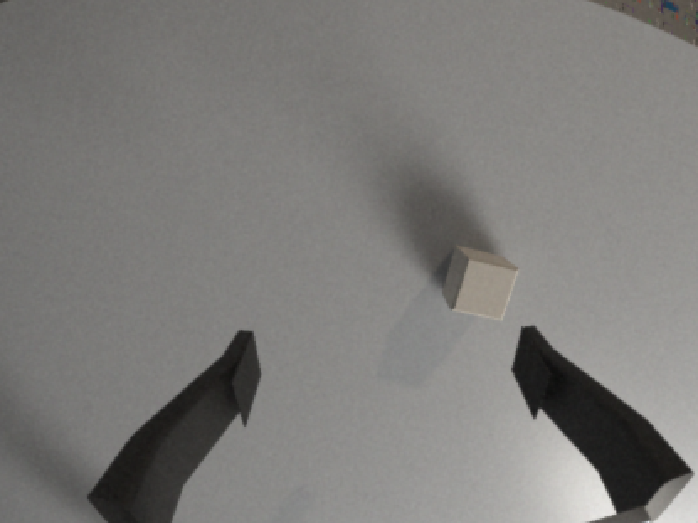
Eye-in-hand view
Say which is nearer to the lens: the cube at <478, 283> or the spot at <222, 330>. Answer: The cube at <478, 283>.
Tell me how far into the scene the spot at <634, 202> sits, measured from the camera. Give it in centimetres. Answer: Roughly 20.6 cm.
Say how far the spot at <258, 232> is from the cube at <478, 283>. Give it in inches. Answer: Roughly 4.9 in.
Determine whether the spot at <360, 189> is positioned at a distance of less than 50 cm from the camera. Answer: Yep.
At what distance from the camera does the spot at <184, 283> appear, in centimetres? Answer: Roughly 23.5 cm.
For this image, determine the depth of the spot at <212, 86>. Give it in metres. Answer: Roughly 0.205 m.
